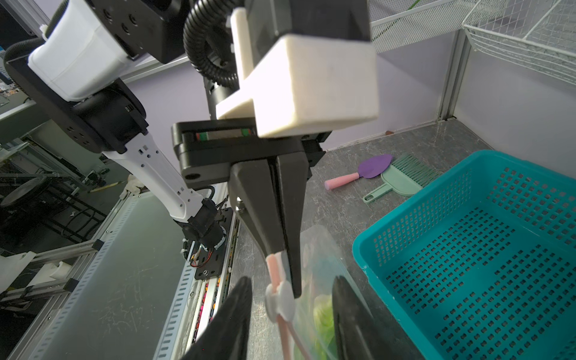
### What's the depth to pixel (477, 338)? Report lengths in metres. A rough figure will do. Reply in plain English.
0.31 meters.

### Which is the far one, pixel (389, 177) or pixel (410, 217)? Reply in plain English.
That would be pixel (389, 177).

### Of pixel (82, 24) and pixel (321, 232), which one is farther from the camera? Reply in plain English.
Pixel (321, 232) is deeper.

